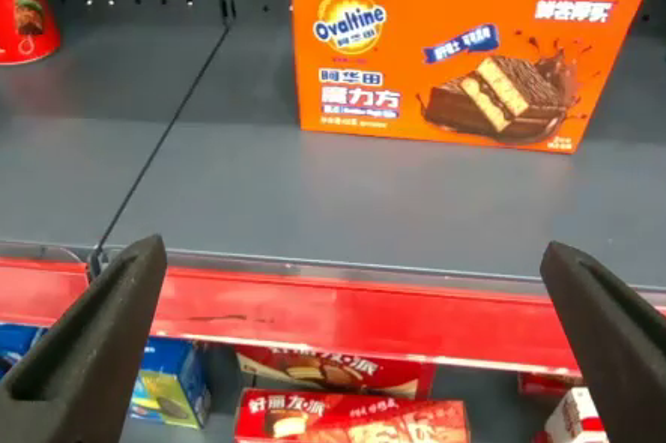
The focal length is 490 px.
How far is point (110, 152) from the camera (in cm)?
31.8
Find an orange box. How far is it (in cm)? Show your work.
Pixel: (454, 74)
Edge pixels: (296, 76), (608, 76)
Size in pixels = 608 - 296 = 312 px
Actual size ≈ 17.2 cm
Distance from the camera = focal length * actual size / size in pixels = 490 * 17.2 / 312 = 27.0 cm
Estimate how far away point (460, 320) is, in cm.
23.7
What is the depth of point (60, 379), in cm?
8.1
